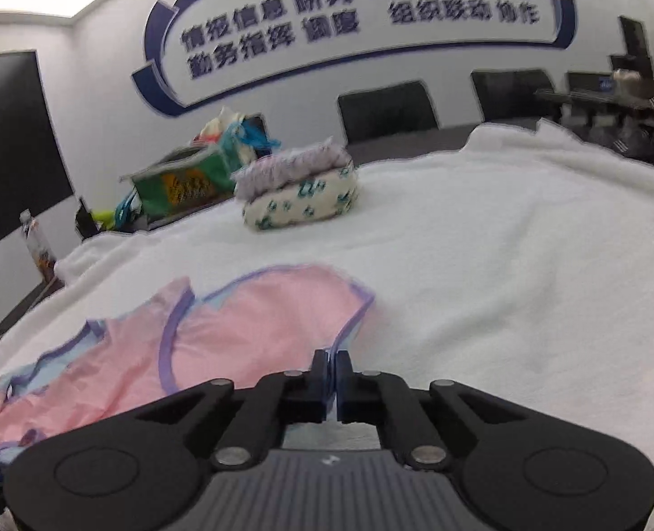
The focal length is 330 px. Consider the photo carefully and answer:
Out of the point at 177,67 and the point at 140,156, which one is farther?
the point at 140,156

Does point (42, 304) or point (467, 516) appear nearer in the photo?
point (467, 516)

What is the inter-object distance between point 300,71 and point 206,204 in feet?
6.52

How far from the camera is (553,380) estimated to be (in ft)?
0.50

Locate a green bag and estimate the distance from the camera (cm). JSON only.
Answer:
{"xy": [185, 179], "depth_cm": 73.6}

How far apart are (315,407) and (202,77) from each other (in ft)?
9.31

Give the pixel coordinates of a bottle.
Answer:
(34, 237)

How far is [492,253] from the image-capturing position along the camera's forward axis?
0.923 feet

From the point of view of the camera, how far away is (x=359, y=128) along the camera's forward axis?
5.169 feet

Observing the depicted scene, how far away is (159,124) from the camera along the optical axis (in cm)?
241.3

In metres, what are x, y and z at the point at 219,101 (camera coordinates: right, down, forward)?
(-0.852, -1.303, 2.355)

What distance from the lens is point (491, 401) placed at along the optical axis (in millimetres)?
74

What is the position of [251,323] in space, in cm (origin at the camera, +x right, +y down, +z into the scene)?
(-5.4, 4.2, 23.5)

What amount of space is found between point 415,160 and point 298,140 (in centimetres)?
208.7

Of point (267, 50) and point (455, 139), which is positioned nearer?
point (455, 139)

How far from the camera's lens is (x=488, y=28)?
1.98 meters

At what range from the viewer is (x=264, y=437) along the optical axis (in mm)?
62

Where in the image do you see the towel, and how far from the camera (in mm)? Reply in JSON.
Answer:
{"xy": [513, 264], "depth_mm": 256}

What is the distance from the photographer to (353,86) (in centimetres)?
230.1

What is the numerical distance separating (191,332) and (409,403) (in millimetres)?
217
